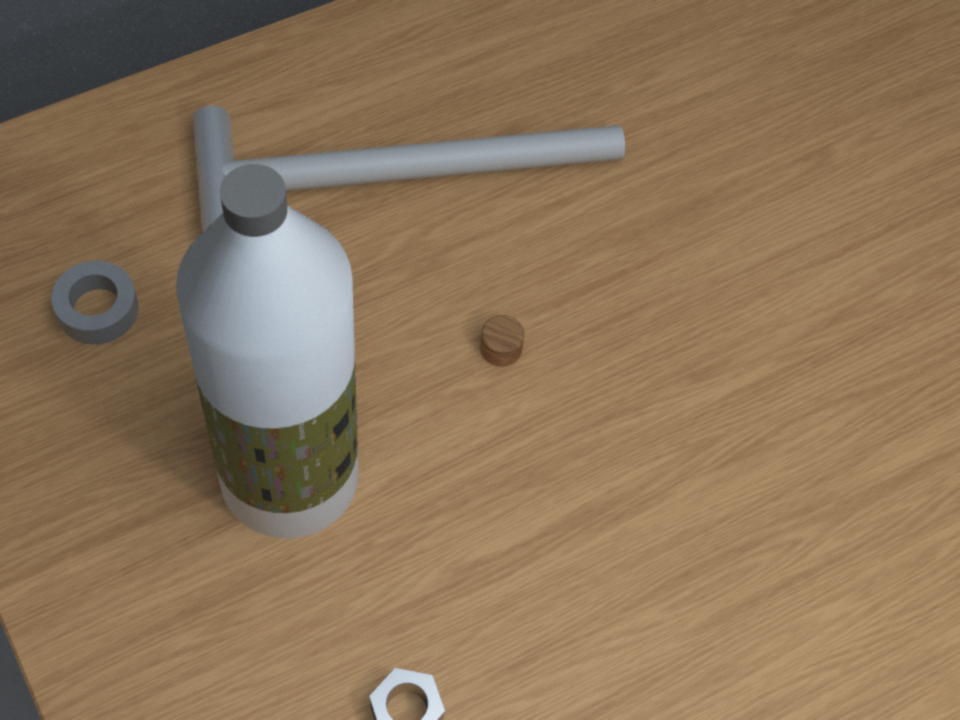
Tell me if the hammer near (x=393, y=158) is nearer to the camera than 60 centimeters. No.
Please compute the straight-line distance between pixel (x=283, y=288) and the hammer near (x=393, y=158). 35.5 centimeters.
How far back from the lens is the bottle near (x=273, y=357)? 73.2 centimeters.
